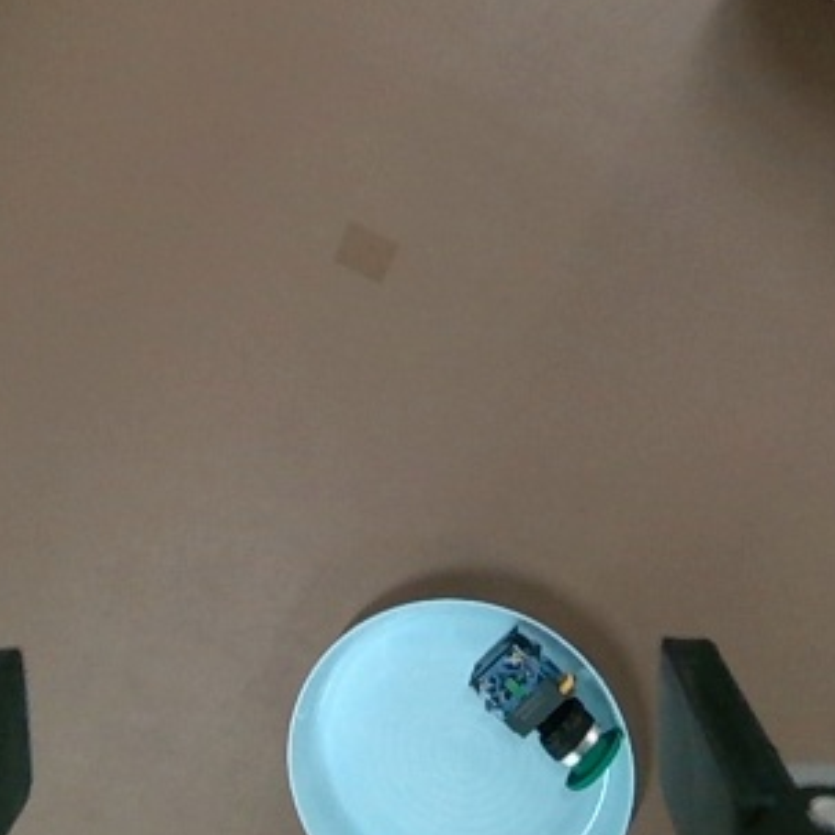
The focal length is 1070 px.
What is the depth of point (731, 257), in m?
0.542
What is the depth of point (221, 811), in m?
0.600
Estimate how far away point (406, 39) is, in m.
0.562
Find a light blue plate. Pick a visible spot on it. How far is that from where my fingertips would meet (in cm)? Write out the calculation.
Where the fingertips would meet: pixel (349, 663), depth ≈ 16.4 cm
Light blue plate: pixel (428, 806), depth ≈ 58.0 cm
Ahead = object depth - fingertip depth = 58.0 - 16.4 = 41.6 cm
Right of the fingertips ≈ 1.7 cm
Down from the fingertips ≈ 23.6 cm
Distance = √(ahead² + right² + down²) = √(41.6² + 1.7² + 23.6²) = 47.9 cm
